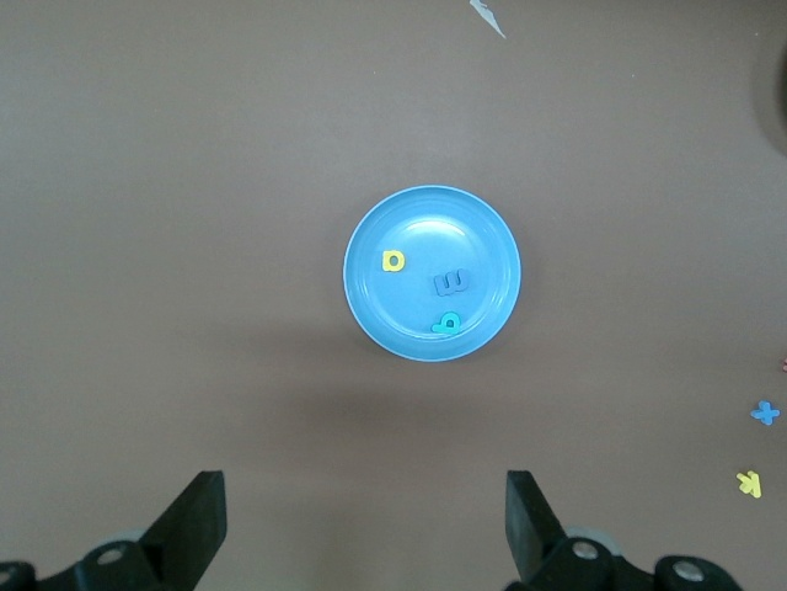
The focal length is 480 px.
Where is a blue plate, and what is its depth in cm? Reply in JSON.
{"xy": [433, 270], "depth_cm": 54.8}
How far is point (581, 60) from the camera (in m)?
0.522
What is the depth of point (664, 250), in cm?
55.1
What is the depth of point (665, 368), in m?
0.571
